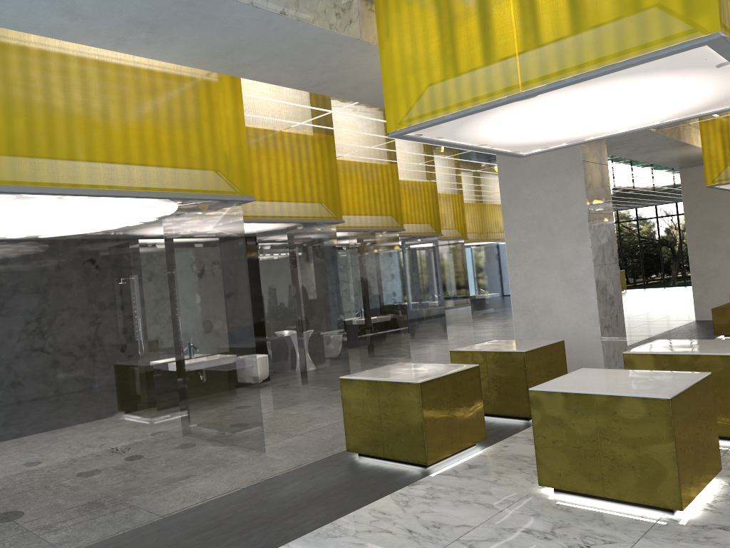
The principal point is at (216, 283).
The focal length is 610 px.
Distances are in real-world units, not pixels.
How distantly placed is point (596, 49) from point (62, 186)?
567 centimetres

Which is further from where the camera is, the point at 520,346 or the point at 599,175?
the point at 599,175

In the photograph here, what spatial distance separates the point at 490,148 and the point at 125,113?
5.03 metres

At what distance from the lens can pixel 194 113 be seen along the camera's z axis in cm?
877

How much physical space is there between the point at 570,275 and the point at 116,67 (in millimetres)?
9431

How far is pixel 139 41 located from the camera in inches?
267

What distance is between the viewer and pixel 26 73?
283 inches

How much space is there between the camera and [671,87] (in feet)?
20.2

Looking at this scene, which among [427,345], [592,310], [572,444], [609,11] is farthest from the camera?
[427,345]

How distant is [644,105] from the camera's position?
6791mm

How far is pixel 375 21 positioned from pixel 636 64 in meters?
3.13

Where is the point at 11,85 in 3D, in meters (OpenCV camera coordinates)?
(-2.38, -2.29, 7.05)

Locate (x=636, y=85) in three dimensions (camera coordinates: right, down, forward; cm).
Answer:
(414, -194, 599)

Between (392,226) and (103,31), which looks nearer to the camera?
(103,31)

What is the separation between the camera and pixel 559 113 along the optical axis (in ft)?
22.4

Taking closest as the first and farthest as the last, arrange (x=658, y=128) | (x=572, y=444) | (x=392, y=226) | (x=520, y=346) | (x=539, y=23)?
(x=539, y=23)
(x=572, y=444)
(x=520, y=346)
(x=658, y=128)
(x=392, y=226)

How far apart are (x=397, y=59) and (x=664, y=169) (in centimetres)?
2461

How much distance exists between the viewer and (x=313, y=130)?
13550mm

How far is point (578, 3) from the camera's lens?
5.49 metres

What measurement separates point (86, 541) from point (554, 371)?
8069 mm

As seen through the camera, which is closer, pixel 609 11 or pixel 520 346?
pixel 609 11

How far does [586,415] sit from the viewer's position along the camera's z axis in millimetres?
6201

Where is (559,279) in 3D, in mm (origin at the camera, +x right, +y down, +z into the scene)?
(6739, -77, 11985)
